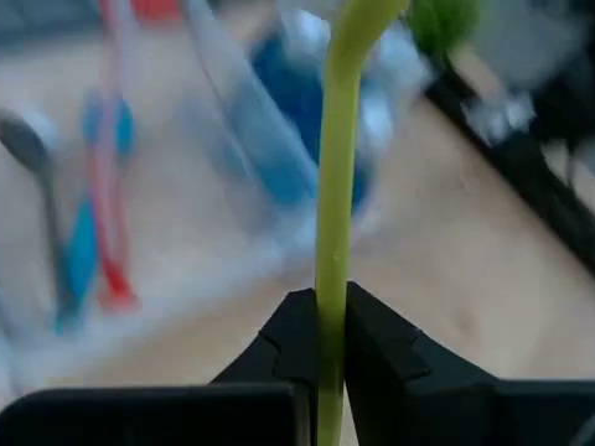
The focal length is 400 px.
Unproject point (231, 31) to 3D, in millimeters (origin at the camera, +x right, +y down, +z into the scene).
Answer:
(-80, -229, 478)

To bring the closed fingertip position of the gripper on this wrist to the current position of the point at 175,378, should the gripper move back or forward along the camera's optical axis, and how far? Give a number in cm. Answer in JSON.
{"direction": "forward", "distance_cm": 17.8}

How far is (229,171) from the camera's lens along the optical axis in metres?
0.387

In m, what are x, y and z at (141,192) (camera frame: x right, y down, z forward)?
(-0.135, -0.026, 0.344)

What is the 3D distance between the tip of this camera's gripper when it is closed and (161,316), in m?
0.230

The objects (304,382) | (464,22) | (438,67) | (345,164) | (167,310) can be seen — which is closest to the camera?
(304,382)

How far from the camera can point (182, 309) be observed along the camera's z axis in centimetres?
31.2

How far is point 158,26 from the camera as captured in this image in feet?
1.446

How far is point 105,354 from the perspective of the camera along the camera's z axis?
0.912 feet

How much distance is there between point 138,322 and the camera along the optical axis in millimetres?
296

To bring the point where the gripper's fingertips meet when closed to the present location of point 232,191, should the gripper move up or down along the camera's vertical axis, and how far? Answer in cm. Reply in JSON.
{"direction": "up", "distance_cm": 5.0}

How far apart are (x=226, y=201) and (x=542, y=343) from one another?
0.368 metres

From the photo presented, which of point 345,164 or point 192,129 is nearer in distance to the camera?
point 345,164

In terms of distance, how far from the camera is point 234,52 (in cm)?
46.5

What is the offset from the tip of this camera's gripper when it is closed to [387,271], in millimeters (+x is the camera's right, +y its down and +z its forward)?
(82, 29, 292)

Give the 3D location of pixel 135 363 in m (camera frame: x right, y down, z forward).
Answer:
(-0.117, 0.101, 0.283)

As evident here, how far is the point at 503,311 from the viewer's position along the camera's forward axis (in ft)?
1.428

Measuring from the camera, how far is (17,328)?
26.5cm

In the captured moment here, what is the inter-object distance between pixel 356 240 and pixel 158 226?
7.51 inches

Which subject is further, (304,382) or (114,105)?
(114,105)

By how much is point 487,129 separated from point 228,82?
351 millimetres

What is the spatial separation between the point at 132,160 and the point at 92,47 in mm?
139

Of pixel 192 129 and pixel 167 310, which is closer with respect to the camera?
pixel 167 310

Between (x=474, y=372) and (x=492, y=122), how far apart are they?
1.835 feet

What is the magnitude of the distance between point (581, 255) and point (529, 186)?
0.110 metres

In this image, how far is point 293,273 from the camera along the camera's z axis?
36.2 centimetres

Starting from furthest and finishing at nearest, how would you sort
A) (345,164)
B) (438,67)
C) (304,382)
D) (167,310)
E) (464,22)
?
(438,67) > (464,22) > (167,310) > (345,164) > (304,382)
